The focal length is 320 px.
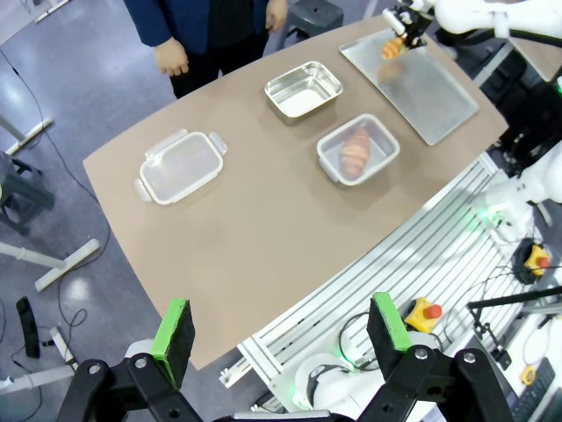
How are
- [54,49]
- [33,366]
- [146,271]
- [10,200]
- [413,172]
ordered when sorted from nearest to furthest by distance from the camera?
[146,271] < [413,172] < [33,366] < [10,200] < [54,49]

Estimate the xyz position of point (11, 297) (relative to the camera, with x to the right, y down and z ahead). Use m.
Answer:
(-1.606, 0.488, 1.367)

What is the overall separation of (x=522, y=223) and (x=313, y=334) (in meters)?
0.765

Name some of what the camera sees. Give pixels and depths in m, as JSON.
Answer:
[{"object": "container", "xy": [384, 132], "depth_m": 0.745}]

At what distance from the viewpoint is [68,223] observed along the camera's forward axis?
1.529 metres

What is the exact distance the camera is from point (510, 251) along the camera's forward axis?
2.908 ft

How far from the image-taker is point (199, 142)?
748mm

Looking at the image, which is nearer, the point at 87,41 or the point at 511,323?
the point at 511,323

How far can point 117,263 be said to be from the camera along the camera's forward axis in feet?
4.938

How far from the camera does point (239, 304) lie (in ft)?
2.161

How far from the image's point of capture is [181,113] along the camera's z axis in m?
0.776

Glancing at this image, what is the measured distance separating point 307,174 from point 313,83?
28.3 centimetres

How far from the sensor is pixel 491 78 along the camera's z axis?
2.042 m

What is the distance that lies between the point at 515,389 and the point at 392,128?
916 mm

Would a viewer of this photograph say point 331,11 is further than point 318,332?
Yes

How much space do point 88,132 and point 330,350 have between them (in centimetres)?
183.2

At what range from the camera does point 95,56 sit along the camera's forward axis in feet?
6.094

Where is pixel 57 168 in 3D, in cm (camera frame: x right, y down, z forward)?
(-137.1, -29.1, 160.7)
